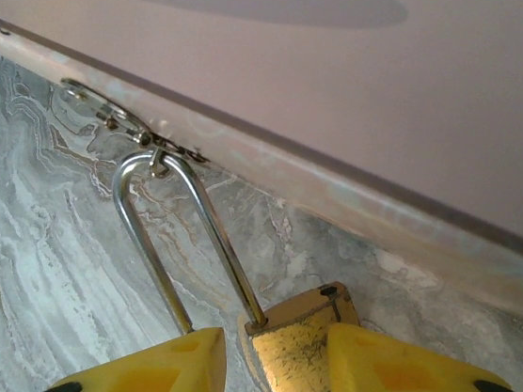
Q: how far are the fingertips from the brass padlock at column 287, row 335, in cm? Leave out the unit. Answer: 0.6
